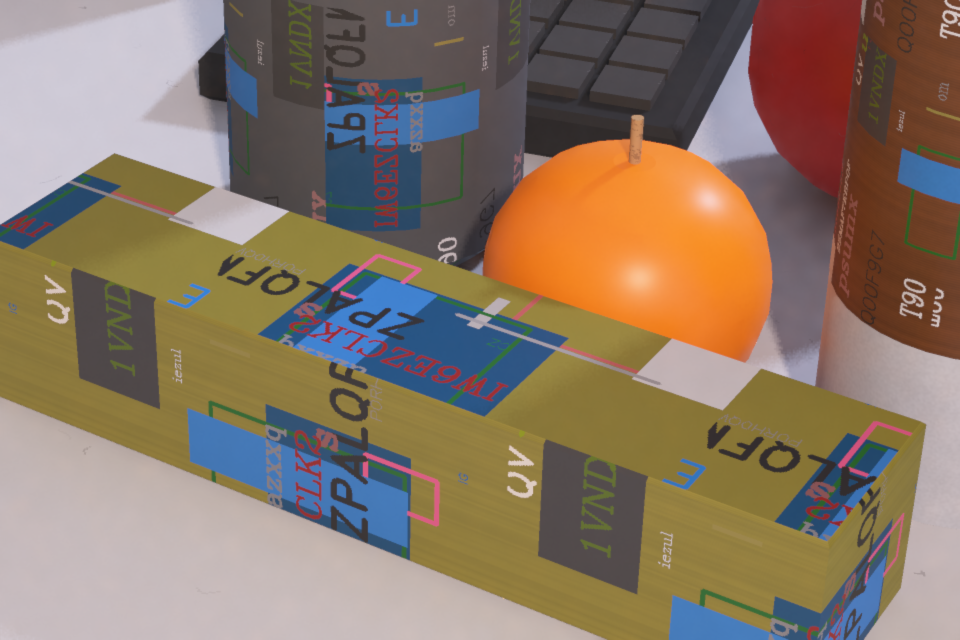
the point at 579,137 camera distance	23.1 inches
depth of the point at 470,273	18.4 inches
the point at 902,268 depth from viewpoint	17.4 inches
distance camera to the point at 658,148	19.0 inches
